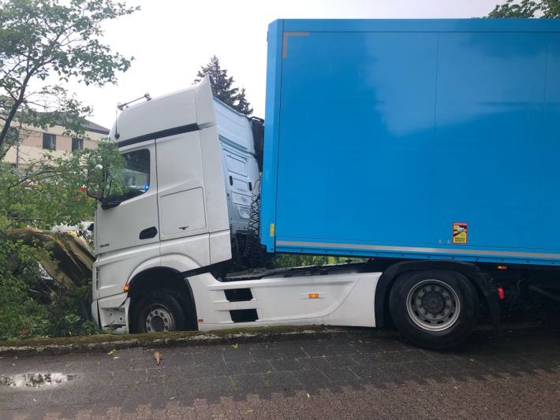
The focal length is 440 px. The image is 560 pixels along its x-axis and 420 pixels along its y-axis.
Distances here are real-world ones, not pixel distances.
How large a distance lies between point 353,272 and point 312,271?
50 cm

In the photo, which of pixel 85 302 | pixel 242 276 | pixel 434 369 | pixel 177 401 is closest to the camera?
pixel 177 401

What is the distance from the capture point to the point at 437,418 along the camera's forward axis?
319cm

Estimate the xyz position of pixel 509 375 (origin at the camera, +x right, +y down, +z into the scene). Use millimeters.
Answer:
(2104, 1516, 4000)

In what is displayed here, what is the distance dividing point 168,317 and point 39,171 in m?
2.45

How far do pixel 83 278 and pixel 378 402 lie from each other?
6105 mm

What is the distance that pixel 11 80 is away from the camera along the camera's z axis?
5.27 meters

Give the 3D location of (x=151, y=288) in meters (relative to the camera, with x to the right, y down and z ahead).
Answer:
(-1.60, 0.97, 5.45)

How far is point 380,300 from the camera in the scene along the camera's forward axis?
4773 mm

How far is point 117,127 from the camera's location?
5621 mm

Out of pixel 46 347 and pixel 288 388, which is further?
pixel 46 347

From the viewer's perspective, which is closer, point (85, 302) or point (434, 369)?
point (434, 369)

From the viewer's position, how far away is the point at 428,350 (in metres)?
4.66

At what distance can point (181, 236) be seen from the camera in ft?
17.3

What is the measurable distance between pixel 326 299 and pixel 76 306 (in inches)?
150

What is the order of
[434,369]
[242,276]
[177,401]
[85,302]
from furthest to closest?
[85,302] > [242,276] > [434,369] > [177,401]

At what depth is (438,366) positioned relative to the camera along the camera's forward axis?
4.21 m

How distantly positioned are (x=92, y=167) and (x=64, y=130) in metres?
0.67

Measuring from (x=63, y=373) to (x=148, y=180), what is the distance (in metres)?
2.38

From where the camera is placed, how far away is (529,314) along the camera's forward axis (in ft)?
18.3

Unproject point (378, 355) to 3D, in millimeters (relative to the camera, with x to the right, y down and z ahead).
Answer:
(1004, 1480, 4434)

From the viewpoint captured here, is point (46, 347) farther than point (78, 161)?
No

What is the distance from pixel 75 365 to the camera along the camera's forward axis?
166 inches
